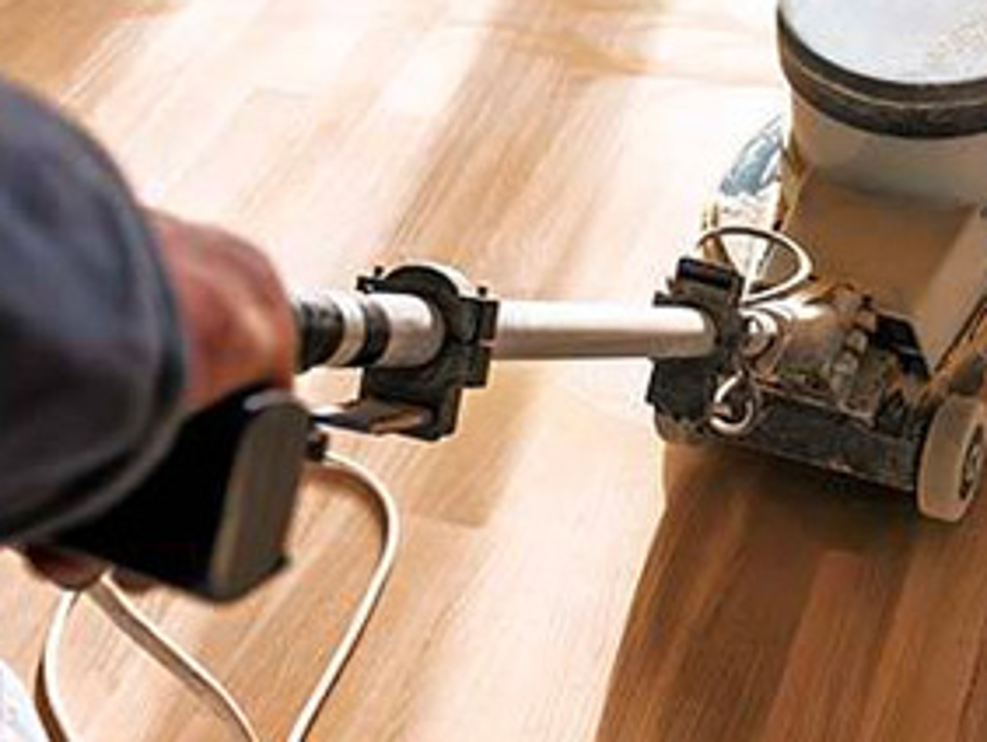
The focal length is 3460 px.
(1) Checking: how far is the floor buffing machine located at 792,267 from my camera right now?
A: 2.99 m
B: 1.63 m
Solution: A
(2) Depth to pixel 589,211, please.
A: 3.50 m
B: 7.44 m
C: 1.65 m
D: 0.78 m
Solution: A
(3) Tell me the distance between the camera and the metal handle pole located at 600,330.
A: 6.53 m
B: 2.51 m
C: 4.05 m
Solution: B
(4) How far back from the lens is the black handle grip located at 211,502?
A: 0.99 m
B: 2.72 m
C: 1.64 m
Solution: C
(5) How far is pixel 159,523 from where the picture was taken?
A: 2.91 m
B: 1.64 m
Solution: B
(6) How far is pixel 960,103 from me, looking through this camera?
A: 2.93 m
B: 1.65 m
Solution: A
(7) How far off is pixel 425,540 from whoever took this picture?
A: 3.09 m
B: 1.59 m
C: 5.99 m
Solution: A
